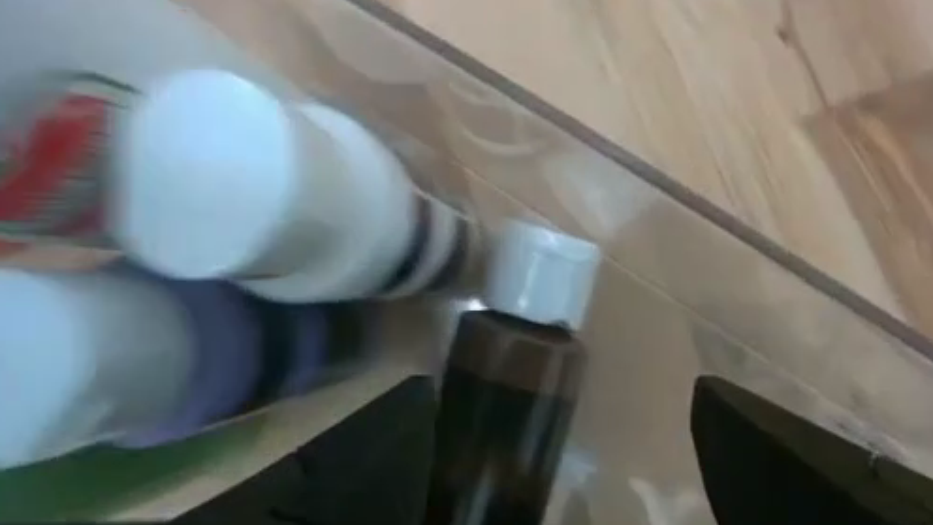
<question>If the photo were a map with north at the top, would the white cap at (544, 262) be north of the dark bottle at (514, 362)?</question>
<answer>yes</answer>
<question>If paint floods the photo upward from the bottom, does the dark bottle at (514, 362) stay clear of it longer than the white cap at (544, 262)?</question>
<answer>no</answer>
